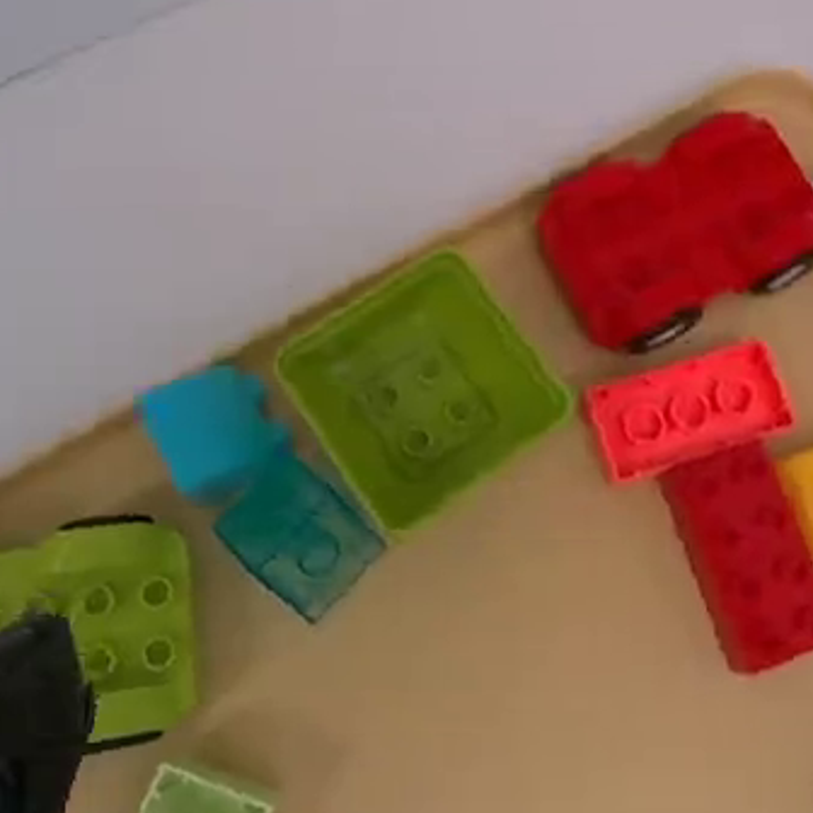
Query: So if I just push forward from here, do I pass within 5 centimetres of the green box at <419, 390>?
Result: No
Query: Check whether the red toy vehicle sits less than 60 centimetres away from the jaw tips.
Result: Yes
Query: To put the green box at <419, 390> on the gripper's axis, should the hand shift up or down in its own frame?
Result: Down
